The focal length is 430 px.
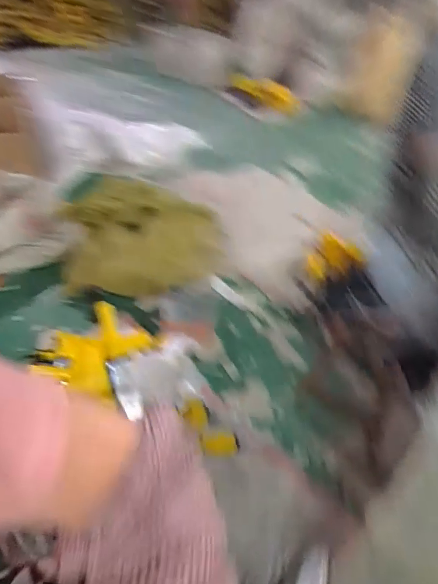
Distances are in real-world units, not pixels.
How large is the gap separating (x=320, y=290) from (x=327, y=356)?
331mm

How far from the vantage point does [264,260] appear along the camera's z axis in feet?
6.85

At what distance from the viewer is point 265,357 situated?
5.313 ft

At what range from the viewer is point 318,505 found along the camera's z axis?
1.10m

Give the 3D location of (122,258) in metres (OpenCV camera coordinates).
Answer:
(-0.405, -0.140, 1.785)

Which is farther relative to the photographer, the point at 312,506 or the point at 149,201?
the point at 149,201

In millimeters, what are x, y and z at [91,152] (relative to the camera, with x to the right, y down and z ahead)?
(-701, -768, 2354)

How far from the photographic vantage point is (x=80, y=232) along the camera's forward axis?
181.3 centimetres

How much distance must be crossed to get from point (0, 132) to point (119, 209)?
0.91 meters

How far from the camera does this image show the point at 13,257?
5.978ft

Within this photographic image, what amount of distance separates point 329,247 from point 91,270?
1.03 m

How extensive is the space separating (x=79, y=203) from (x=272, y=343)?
98.7cm

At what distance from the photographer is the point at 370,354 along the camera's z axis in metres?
1.50

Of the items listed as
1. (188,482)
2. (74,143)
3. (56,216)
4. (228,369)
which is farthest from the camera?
(74,143)

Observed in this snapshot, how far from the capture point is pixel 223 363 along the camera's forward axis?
1500 millimetres

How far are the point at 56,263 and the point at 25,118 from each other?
2.809 ft

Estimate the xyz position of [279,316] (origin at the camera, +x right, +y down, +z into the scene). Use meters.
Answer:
(0.249, 0.099, 1.751)

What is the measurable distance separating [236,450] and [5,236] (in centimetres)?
135.0

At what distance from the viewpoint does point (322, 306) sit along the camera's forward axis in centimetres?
177.8

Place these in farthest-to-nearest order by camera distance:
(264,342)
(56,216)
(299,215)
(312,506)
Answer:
(299,215)
(56,216)
(264,342)
(312,506)

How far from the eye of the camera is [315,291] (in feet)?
6.02

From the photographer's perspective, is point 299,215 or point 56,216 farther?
point 299,215

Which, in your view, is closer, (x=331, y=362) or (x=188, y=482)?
(x=188, y=482)
